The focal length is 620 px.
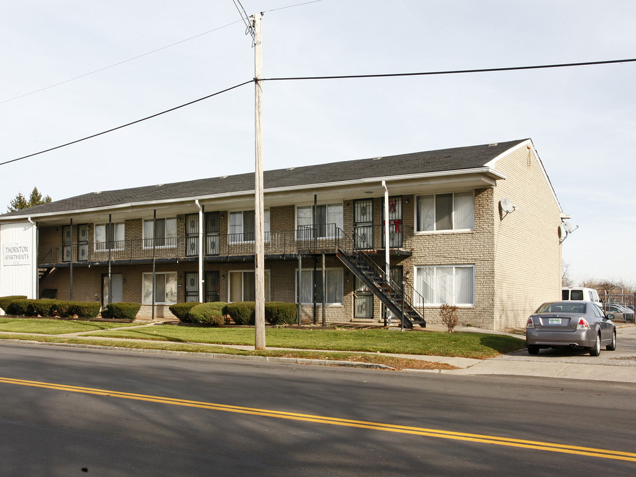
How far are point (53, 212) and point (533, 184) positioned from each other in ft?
79.8

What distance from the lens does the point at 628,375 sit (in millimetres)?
12365

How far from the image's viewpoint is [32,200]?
6704cm

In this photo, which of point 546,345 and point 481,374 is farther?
point 546,345

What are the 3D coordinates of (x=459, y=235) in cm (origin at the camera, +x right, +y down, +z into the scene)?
(540, -11, 2385)

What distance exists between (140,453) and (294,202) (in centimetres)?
2148

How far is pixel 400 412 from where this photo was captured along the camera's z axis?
8.28m

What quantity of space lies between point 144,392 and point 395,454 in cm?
490

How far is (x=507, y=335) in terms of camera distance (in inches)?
806

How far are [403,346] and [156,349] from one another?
22.3ft

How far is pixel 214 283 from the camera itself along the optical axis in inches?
1185

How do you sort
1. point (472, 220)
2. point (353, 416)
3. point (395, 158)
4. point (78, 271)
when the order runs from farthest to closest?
point (78, 271), point (395, 158), point (472, 220), point (353, 416)

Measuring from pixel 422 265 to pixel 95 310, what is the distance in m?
15.5

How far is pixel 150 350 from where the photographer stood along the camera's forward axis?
17159 mm

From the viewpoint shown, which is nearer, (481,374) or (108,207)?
(481,374)

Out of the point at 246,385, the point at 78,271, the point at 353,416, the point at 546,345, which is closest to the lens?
the point at 353,416

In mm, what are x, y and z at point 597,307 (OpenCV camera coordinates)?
(7246, 1782, 16385)

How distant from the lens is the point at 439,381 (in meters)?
11.7

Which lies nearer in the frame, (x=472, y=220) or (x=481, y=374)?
(x=481, y=374)

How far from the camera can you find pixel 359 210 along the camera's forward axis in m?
26.2

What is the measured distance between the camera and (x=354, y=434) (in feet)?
22.7

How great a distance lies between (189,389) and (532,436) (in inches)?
210

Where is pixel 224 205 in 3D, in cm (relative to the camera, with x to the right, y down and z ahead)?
(-434, -156, 2858)
